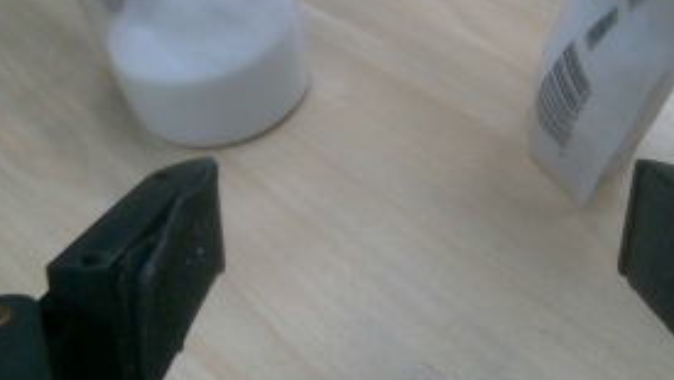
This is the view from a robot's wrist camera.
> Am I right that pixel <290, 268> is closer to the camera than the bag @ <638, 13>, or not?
No.
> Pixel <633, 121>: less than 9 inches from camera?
Yes.
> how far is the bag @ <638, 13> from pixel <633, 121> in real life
Approx. 1.2 inches.
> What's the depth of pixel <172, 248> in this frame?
Approx. 3.1 inches.
